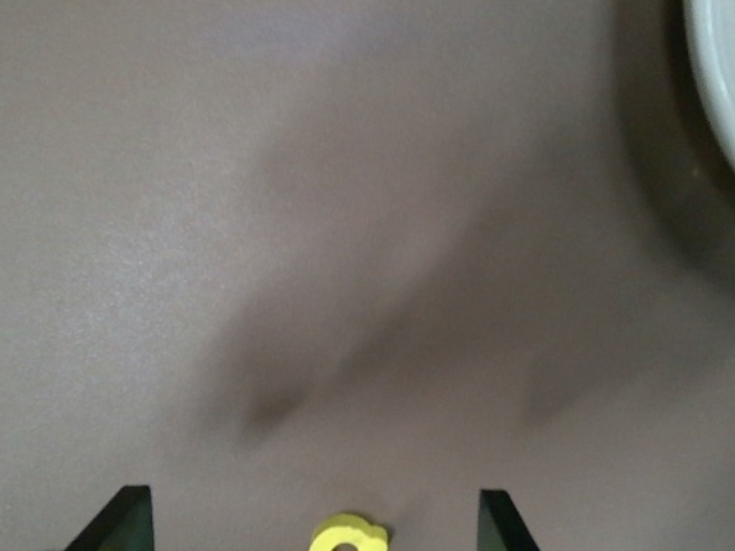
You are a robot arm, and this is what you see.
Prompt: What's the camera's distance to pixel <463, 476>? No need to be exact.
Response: 199 mm

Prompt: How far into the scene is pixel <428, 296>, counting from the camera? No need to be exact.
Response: 188 mm

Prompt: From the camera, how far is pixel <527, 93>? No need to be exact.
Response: 179 mm

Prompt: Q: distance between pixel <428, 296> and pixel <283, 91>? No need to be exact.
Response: 80 mm

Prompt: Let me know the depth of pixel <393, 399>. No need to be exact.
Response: 194 mm

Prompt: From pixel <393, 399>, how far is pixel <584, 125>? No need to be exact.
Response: 108 mm

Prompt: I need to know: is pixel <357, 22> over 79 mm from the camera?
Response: Yep

